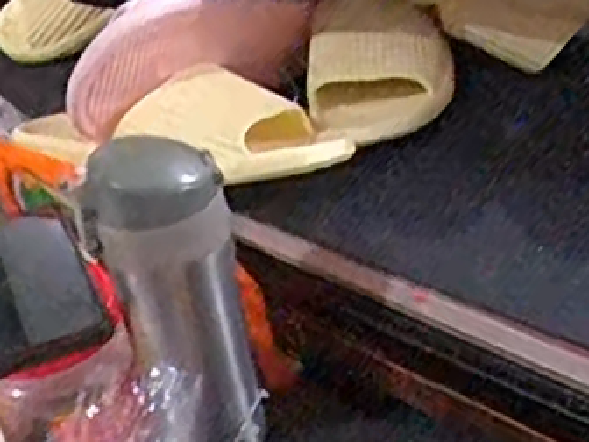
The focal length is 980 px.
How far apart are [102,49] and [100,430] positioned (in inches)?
9.59

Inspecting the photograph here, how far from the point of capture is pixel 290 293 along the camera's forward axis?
61.9cm

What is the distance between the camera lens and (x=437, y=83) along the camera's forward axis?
686mm

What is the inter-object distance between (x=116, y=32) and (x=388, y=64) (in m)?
0.193

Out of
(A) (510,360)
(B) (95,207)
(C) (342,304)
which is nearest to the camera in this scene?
(B) (95,207)

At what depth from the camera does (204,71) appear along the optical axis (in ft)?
2.152

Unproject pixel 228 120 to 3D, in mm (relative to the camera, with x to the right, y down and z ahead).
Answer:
(-41, -62, 611)

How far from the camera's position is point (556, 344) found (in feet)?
1.611

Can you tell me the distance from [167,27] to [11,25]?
0.310 m

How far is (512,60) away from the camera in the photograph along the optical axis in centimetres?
73.5

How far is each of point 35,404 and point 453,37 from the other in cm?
40.9

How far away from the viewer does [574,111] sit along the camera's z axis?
2.321 ft

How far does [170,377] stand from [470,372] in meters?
0.165

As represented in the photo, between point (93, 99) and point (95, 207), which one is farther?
point (93, 99)

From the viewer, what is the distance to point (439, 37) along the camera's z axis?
2.400 feet

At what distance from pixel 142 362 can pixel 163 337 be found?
1.9cm

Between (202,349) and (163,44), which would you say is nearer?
(202,349)

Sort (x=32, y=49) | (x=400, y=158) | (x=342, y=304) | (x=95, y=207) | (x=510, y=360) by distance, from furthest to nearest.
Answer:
(x=32, y=49) → (x=400, y=158) → (x=342, y=304) → (x=510, y=360) → (x=95, y=207)

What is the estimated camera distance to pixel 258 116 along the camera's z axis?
0.622 m

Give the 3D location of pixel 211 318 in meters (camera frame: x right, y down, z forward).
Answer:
(-0.044, 0.051, 0.512)

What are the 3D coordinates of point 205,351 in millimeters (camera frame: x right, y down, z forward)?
(-47, 70, 521)

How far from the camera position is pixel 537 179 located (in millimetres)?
747

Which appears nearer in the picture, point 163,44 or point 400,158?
point 163,44
